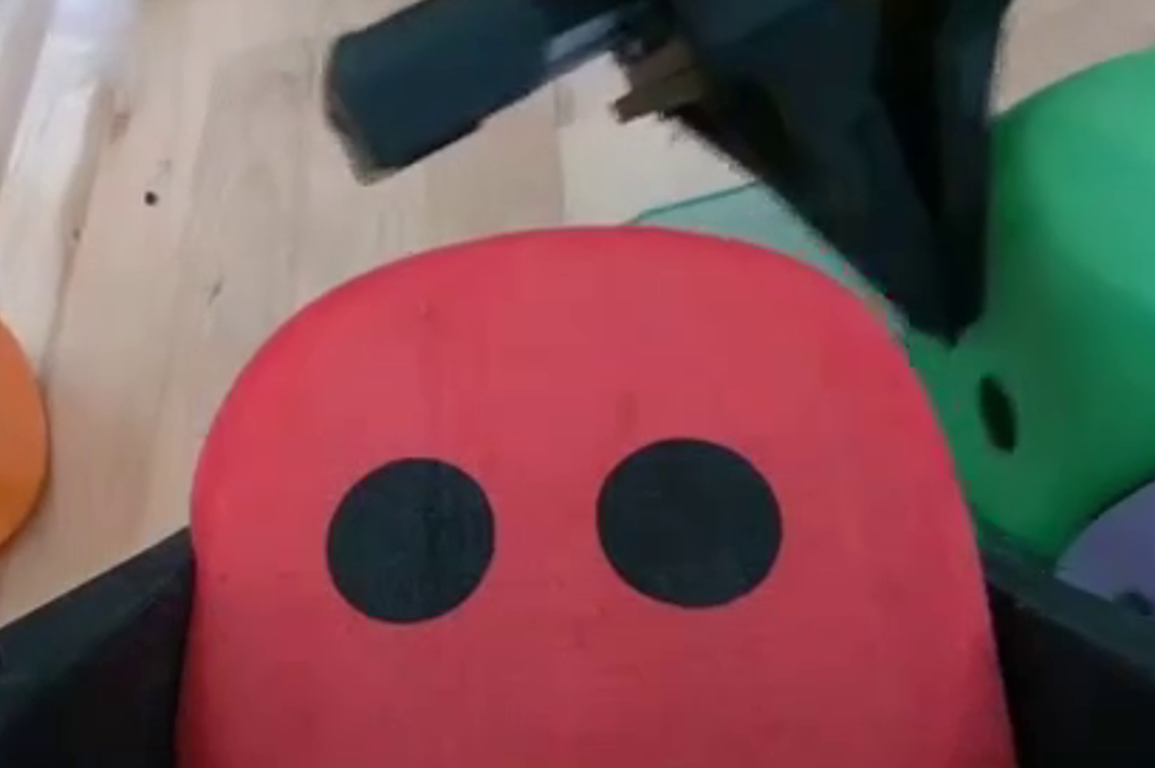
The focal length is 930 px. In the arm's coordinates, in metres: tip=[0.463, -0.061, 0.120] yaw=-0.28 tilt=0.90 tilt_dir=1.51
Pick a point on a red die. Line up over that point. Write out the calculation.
Red die: at (585, 571)
Where the gripper would land: (552, 566)
Offset right in the picture ≈ 0.007 m
Offset up in the picture ≈ -0.009 m
Picture right, in the arm's axes = (cos(yaw), sin(yaw)) = (cos(-0.28), sin(-0.28)) = (0.961, -0.276)
Picture up, in the arm's axes = (-sin(yaw), cos(yaw)) = (0.276, 0.961)
Move = offset right * picture right + offset up * picture up = 0.007 * (0.961, -0.276) + (-0.009) * (0.276, 0.961) = (0.004, -0.011) m
New position = tip + move = (0.463, -0.061) + (0.004, -0.011) = (0.467, -0.072) m
Distance to move = sqrt(0.004^2 + (-0.011)^2) = 0.012 m
Lined up before the move (within 0.02 m)? 0.012 < 0.02, so yes
